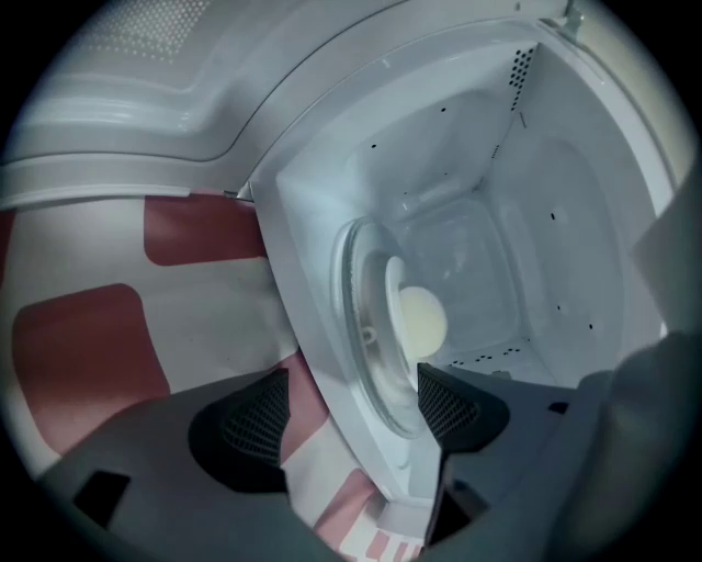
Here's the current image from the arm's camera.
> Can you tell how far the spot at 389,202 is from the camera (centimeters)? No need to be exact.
22 centimetres
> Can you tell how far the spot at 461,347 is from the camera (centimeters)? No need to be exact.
26 centimetres
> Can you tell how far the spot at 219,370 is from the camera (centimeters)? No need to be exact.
7 centimetres
